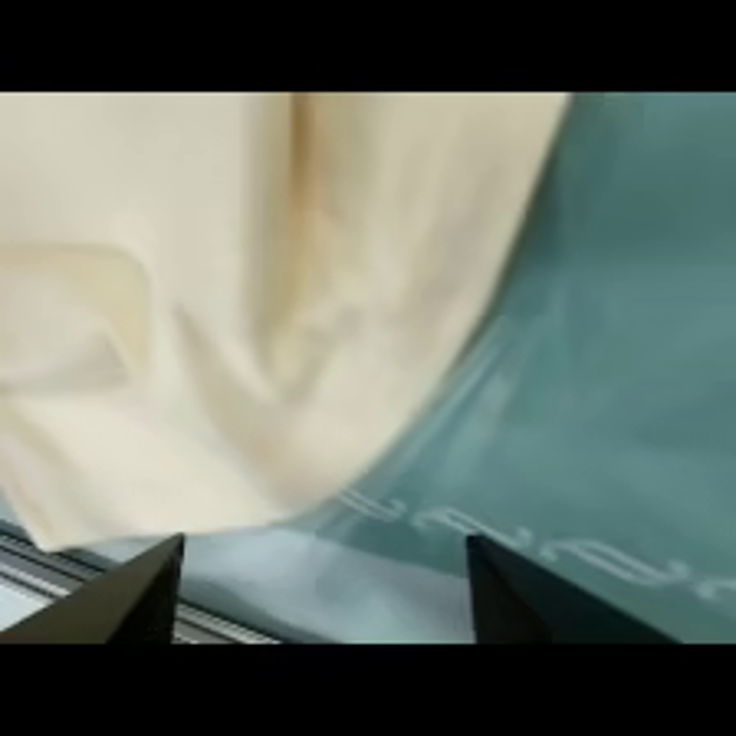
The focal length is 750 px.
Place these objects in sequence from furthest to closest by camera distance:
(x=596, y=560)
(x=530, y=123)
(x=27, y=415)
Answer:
(x=27, y=415), (x=596, y=560), (x=530, y=123)

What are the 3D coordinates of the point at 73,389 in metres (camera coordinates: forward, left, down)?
(0.275, 0.090, -0.007)

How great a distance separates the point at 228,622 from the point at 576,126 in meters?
0.245

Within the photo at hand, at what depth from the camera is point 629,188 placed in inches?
5.21

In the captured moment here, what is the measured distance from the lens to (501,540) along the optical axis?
20.0 centimetres

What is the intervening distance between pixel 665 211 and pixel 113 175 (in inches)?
5.34

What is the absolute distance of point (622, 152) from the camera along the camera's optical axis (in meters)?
0.130

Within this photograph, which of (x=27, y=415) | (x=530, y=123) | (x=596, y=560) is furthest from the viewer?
(x=27, y=415)

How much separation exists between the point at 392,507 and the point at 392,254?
0.267 feet

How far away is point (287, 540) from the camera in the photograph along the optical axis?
0.258 m

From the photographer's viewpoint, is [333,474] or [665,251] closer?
[665,251]

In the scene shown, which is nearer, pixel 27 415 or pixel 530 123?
pixel 530 123

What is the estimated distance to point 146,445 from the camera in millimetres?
269

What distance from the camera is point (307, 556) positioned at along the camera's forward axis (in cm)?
25.7

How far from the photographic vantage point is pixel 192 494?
0.881 ft

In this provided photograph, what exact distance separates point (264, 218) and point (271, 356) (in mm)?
40

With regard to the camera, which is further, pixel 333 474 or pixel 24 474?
pixel 24 474

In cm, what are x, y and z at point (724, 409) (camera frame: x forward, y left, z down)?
(14.6, -7.8, 0.0)

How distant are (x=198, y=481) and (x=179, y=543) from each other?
0.071m

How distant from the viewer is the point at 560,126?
13.3 centimetres

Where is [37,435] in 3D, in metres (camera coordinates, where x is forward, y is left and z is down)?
(0.313, 0.117, 0.011)

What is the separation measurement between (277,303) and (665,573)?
0.113 m

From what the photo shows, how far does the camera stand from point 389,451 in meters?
0.204
